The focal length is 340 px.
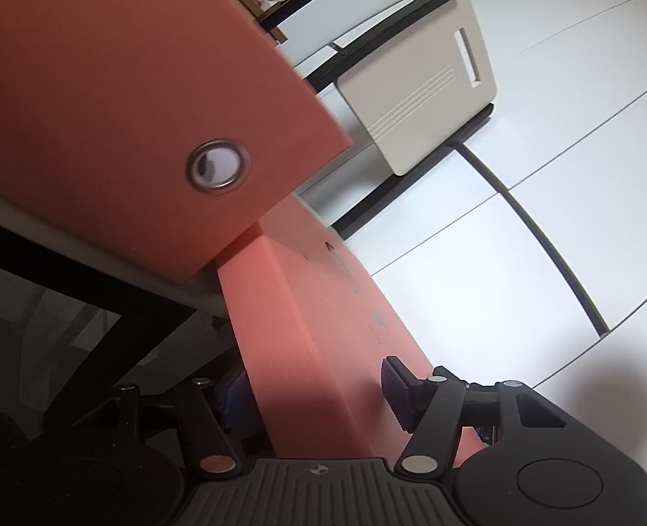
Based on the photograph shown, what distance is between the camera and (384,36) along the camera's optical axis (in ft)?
1.494

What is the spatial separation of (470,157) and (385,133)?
21.8 cm

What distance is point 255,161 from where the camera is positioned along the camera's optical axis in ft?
0.433

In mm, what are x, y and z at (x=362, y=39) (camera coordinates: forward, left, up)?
(460, -62, 356)

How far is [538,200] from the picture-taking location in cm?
57.1

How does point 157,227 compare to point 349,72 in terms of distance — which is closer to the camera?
point 157,227

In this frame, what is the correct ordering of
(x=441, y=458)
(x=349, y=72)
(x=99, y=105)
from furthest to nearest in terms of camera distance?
(x=349, y=72) > (x=99, y=105) > (x=441, y=458)

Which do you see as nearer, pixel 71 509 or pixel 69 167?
pixel 71 509

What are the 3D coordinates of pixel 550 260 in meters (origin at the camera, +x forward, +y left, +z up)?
(0.520, -0.408, 0.010)

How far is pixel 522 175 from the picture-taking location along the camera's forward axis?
60.6 centimetres

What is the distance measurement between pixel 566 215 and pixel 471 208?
198 mm

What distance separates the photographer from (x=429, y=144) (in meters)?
0.671

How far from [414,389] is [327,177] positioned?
0.826 m

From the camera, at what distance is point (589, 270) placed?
1.563 feet

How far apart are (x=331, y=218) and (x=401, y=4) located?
107.5 cm

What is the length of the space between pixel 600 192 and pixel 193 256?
716 millimetres

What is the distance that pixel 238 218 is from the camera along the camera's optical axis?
5.93 inches

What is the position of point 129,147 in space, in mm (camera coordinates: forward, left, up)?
(104, 69, 42)

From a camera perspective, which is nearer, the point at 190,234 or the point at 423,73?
the point at 190,234

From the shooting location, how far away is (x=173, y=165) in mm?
118

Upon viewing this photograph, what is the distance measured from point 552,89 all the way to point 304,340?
895 mm

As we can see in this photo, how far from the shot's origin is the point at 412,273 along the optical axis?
25.49 inches

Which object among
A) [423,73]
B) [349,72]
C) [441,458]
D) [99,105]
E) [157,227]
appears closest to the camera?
[441,458]
